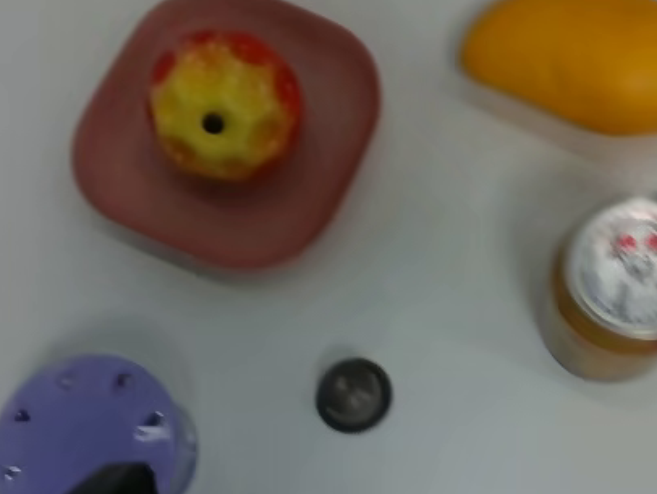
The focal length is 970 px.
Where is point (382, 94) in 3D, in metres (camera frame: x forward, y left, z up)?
(0.506, -0.028, 0.078)

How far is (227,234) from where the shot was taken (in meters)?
0.481

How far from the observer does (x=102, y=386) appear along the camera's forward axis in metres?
0.402

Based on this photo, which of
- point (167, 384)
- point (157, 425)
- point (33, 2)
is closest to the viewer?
point (157, 425)

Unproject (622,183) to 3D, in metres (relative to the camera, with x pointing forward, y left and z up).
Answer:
(0.478, -0.145, 0.031)

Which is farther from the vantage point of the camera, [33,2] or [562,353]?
[33,2]

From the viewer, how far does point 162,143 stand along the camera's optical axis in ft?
1.471

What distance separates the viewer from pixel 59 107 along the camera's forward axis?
51.9cm

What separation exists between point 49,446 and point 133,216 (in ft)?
0.438

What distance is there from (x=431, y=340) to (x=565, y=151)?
12.0 cm

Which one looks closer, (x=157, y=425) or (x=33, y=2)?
(x=157, y=425)

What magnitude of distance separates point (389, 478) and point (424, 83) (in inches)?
8.02

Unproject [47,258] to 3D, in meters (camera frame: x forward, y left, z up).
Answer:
(0.488, 0.136, -0.006)

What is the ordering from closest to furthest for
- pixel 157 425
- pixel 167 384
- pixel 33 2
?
pixel 157 425 < pixel 167 384 < pixel 33 2

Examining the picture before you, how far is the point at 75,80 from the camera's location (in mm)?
524

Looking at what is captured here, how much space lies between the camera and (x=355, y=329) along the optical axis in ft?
1.514

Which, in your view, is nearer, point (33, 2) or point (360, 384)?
point (360, 384)

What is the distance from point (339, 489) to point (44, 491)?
125 mm

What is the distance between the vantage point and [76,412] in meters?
0.398

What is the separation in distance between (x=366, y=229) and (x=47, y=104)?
0.178 meters

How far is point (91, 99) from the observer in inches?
19.95

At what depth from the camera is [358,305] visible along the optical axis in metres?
0.466

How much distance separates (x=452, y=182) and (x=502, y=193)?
2.6 cm
